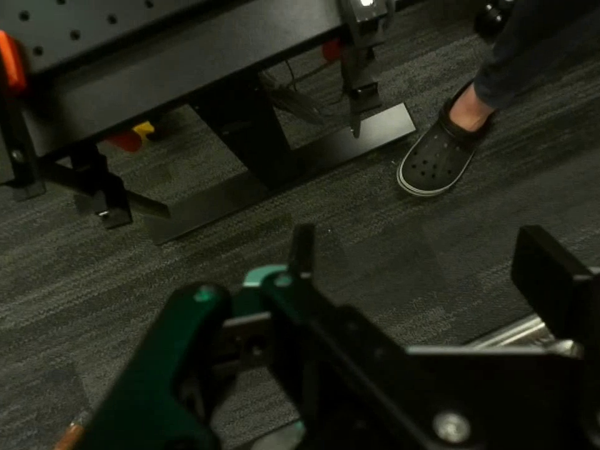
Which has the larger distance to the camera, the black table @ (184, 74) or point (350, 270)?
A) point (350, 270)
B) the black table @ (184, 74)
A
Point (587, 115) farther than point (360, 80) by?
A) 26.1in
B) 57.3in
A
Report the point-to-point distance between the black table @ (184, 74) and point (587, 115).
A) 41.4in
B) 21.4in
A
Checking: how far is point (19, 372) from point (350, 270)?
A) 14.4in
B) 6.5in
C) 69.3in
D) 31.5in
D
